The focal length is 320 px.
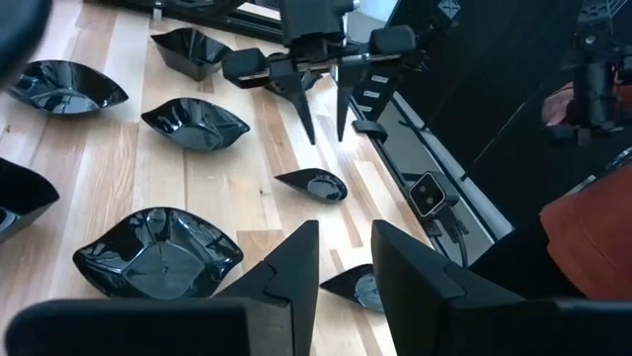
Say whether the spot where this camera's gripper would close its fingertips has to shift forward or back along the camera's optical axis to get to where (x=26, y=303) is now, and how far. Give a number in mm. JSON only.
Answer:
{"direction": "forward", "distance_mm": 95}

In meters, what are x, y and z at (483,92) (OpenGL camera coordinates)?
(1.092, 0.585, -2.100)

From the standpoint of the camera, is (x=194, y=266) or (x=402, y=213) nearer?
(x=194, y=266)

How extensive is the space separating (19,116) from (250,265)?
264 millimetres

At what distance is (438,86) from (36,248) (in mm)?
2578

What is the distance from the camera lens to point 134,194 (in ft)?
0.949

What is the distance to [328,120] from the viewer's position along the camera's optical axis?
1.651 feet

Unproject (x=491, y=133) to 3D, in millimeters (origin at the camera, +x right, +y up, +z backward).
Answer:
(1121, 311, -2058)

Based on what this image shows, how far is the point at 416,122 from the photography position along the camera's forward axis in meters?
2.567

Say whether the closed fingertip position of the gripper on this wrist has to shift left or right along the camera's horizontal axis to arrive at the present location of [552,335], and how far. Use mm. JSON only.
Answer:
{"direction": "right", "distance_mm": 17}

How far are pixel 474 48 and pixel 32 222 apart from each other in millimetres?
2467

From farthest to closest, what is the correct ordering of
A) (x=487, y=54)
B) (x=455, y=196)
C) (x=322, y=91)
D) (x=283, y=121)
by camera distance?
1. (x=487, y=54)
2. (x=322, y=91)
3. (x=283, y=121)
4. (x=455, y=196)

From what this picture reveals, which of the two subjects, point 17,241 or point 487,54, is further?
point 487,54

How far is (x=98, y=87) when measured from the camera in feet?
1.107

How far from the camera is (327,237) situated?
33.6 centimetres

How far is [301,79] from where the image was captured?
0.324 meters

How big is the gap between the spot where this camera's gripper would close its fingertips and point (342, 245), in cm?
23.1

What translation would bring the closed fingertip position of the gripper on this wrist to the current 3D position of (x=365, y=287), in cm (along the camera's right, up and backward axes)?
(3.4, -7.9, -18.6)

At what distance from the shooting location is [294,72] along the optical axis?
1.025 ft

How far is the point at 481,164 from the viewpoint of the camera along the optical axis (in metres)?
2.125

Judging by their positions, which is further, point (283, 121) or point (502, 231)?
point (502, 231)

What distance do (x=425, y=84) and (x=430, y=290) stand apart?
2.730 metres

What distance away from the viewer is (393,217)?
1.303 feet

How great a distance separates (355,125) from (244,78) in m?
0.223

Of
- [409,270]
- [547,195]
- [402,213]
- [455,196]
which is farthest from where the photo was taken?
[547,195]

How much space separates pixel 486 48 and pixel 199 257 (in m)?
2.363

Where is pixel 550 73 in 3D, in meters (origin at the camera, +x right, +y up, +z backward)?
(1.280, 0.591, -1.741)
